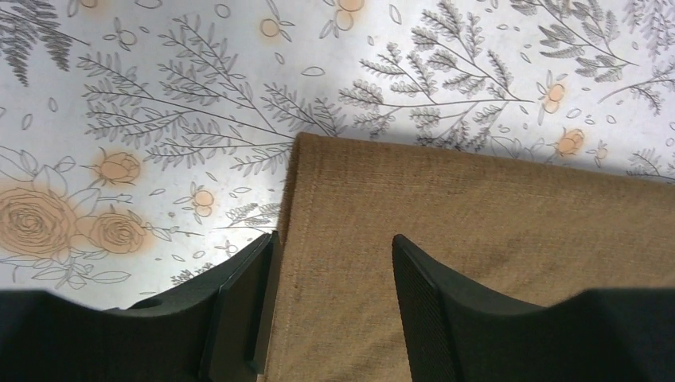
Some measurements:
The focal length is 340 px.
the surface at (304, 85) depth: 18cm
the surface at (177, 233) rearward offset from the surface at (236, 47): 3cm
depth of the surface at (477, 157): 21cm
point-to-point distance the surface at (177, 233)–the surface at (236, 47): 11cm
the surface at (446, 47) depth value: 19cm
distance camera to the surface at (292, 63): 17cm
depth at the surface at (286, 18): 17cm
